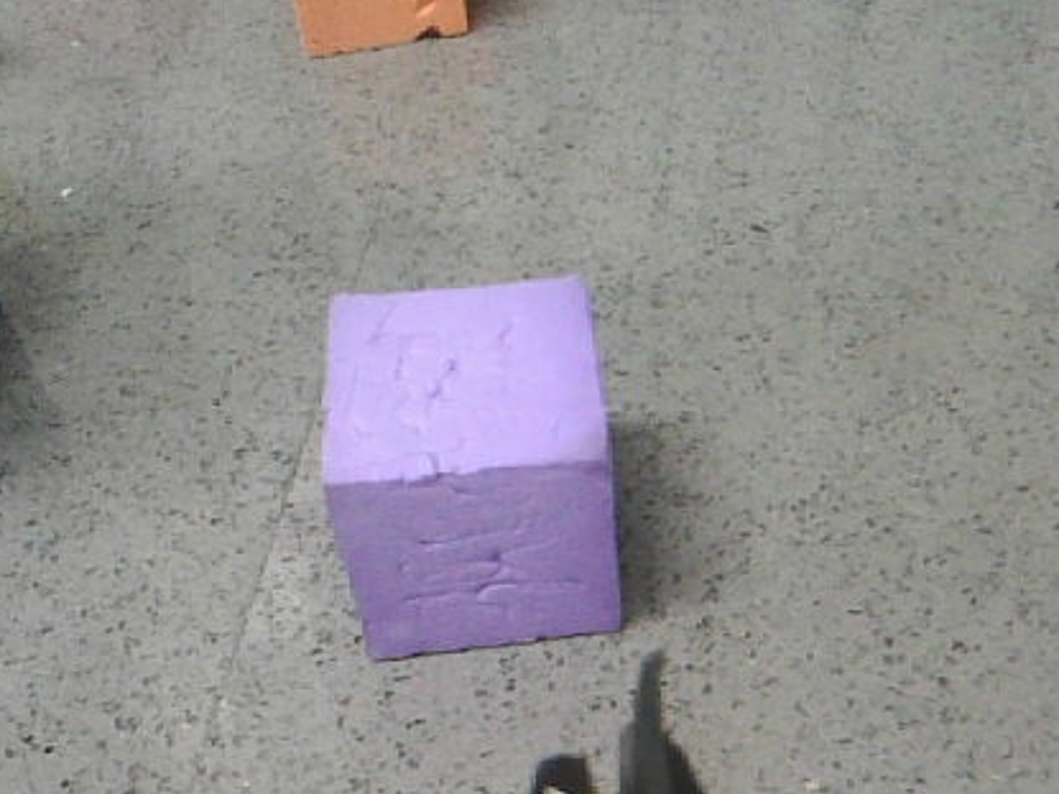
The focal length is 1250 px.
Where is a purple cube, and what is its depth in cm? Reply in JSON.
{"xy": [465, 442], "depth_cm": 25.3}
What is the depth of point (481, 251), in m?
0.395
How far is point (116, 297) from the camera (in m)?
0.388
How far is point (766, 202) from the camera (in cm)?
40.5
